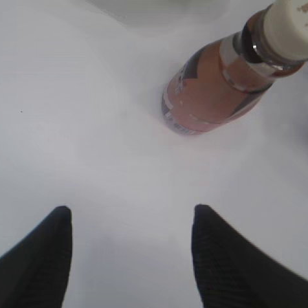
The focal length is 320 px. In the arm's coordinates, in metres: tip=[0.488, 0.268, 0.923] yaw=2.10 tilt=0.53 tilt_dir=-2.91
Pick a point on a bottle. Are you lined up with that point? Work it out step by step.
Bottle: pixel (224, 78)
Going straight down, the gripper lands at: (99, 207)
Offset right in the picture ≈ 0.063 m
Offset up in the picture ≈ 0.080 m
Picture right, in the arm's axes = (cos(yaw), sin(yaw)) = (cos(2.10), sin(2.10)) = (-0.505, 0.863)
Picture up, in the arm's axes = (-sin(yaw), cos(yaw)) = (-0.863, -0.505)
Move = offset right * picture right + offset up * picture up = 0.063 * (-0.505, 0.863) + 0.080 * (-0.863, -0.505) = (-0.101, 0.014) m
New position = tip + move = (0.488, 0.268) + (-0.101, 0.014) = (0.387, 0.282) m
Length of the move = sqrt((-0.101)^2 + 0.014^2) = 0.102 m
Lined up (within 0.02 m)? 0.102 >= 0.02, so no
